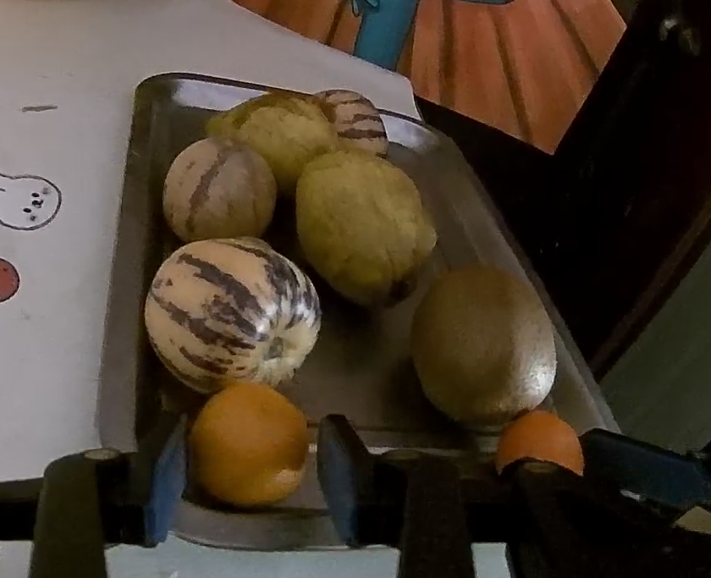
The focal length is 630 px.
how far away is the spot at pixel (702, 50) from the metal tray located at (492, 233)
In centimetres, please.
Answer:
That's roughly 71.6 centimetres.
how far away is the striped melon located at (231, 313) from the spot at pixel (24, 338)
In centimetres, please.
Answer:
That's roughly 7.3 centimetres.
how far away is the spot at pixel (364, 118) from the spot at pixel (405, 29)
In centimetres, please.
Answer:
That's roughly 56.4 centimetres.
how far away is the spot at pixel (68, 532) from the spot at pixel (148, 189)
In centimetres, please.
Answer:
That's roughly 21.1 centimetres.
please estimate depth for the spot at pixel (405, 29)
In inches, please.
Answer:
Looks like 32.0 inches.
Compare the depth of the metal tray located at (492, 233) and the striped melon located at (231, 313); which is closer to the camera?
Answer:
The nearer one is the striped melon.
